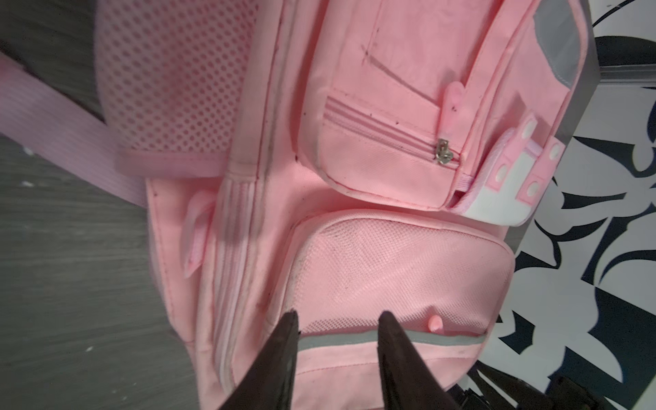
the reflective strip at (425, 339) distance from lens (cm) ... 19.5
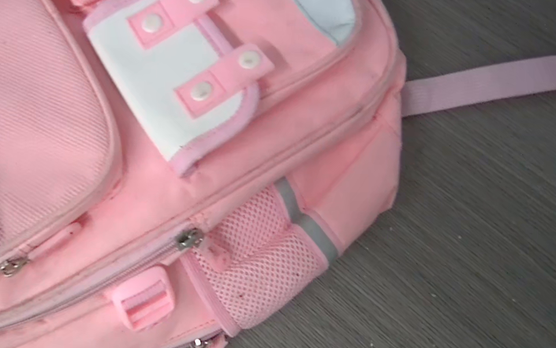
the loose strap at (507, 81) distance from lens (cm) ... 35.6
